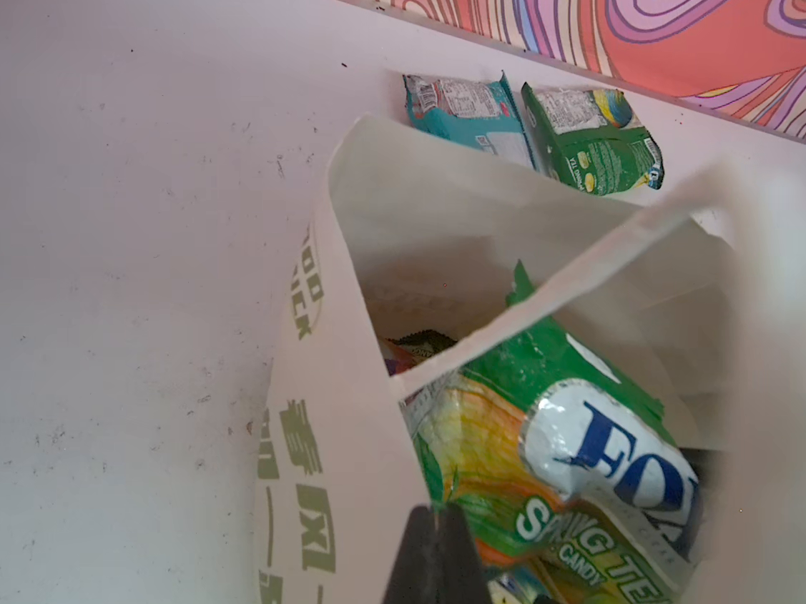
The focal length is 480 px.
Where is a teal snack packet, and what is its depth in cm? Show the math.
Location: (468, 114)
Edge pixels: (405, 84), (522, 124)
Apparent span = √((522 - 405)² + (124 - 84)²) = 124 px
True span ≈ 12.7 cm
Depth = focal length · true span / apparent span = 480 · 12.7 / 124 = 49.2 cm
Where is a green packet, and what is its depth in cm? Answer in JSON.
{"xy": [597, 149], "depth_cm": 51.8}
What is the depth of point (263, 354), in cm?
34.8
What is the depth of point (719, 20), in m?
0.606
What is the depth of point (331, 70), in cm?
47.1
